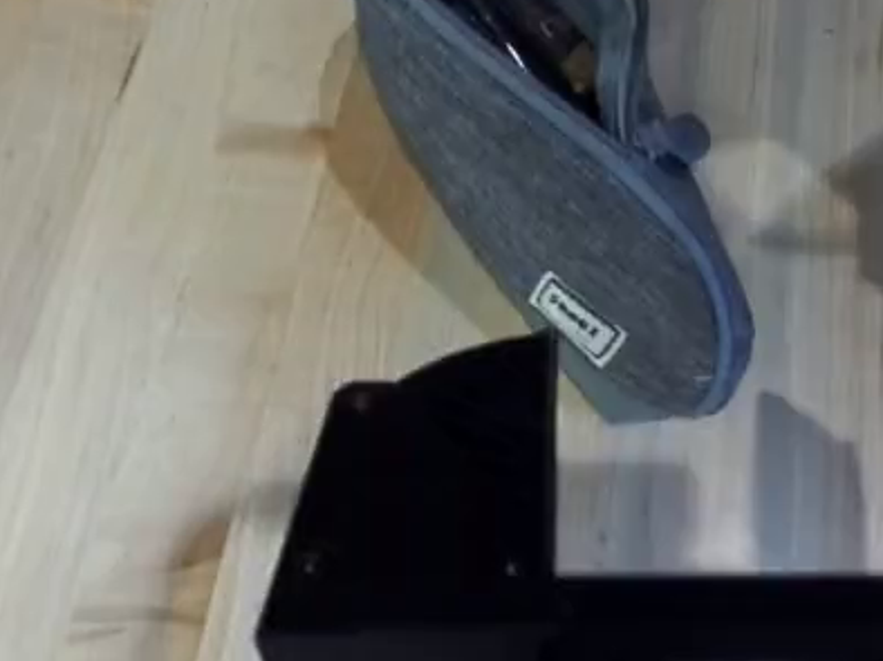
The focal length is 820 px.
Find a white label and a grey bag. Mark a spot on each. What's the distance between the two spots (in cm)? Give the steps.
White label: pixel (590, 332), depth ≈ 29.6 cm
Grey bag: pixel (563, 189), depth ≈ 26.9 cm
Difference in the image plane ≈ 5.0 cm
Depth difference = 29.6 - 26.9 = 2.7 cm
Distance = √(difference in the image plane² + depth difference²) = √(5.0² + 2.7²) = 5.7 cm
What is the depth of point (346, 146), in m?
0.352
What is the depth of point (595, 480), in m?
0.321
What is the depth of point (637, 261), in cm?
26.9
